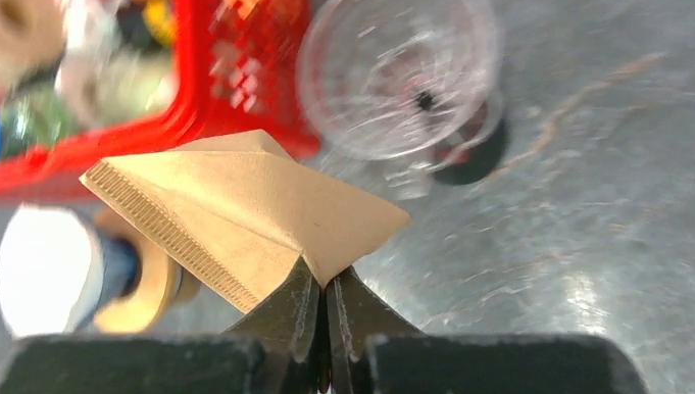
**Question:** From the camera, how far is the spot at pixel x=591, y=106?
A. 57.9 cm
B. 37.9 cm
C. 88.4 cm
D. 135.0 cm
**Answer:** B. 37.9 cm

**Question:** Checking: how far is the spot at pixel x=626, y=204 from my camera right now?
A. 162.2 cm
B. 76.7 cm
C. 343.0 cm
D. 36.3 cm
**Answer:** D. 36.3 cm

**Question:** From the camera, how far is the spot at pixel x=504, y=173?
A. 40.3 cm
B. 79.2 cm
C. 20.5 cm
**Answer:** A. 40.3 cm

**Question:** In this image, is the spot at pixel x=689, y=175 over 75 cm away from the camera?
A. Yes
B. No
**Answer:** B. No

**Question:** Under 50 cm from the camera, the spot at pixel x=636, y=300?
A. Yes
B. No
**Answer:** A. Yes

